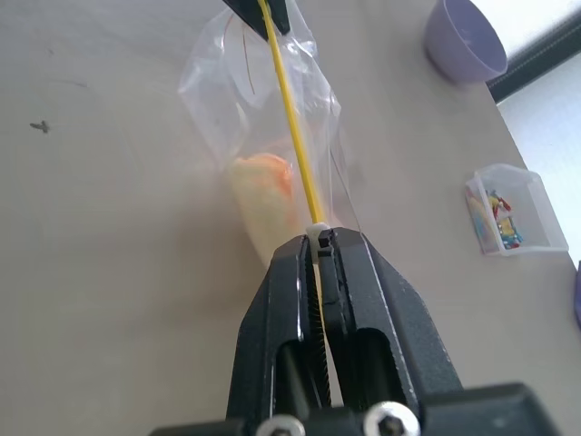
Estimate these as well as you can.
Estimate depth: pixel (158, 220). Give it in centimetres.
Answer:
20.4 centimetres from the camera.
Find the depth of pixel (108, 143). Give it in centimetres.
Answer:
20.6 centimetres, roughly.
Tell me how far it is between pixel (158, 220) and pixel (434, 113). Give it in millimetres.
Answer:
That's roughly 380 millimetres.
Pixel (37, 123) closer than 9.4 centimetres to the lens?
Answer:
Nope
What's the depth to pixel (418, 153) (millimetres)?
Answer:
About 390 millimetres.
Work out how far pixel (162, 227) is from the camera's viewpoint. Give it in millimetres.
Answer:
Looks like 204 millimetres.
